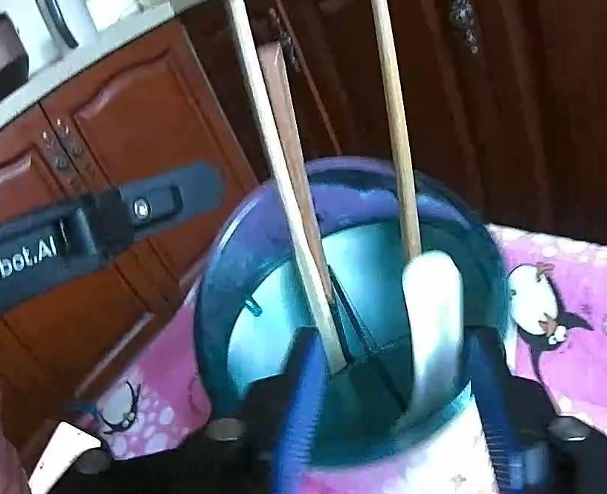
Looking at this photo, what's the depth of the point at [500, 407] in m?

0.086 m

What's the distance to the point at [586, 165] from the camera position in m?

0.600 m

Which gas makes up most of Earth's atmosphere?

Nitrogen

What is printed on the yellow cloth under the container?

The cloth is pink, not yellow, and it has cartoon penguins printed on it.

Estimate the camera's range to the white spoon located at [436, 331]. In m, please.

0.129 m

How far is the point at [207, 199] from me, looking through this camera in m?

0.157 m

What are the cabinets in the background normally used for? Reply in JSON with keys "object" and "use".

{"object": "cabinets", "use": "storing household items"}

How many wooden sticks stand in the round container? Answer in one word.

Three

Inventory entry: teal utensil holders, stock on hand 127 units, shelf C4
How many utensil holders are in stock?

127 units

